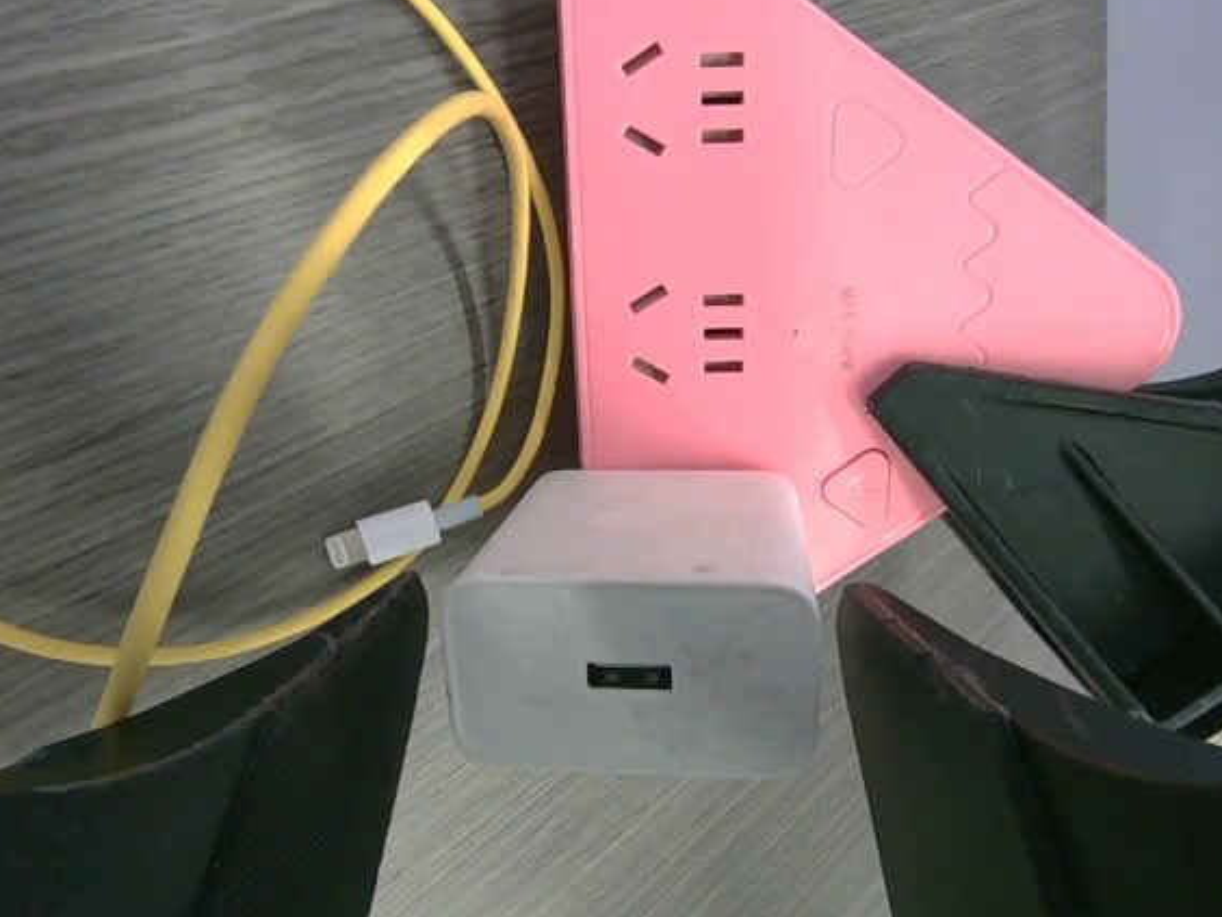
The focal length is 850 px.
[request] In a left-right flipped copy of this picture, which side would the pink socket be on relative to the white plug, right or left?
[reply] left
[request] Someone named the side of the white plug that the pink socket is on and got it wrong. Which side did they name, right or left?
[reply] left
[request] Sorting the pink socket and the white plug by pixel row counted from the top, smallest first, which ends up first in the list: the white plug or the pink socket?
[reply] the pink socket
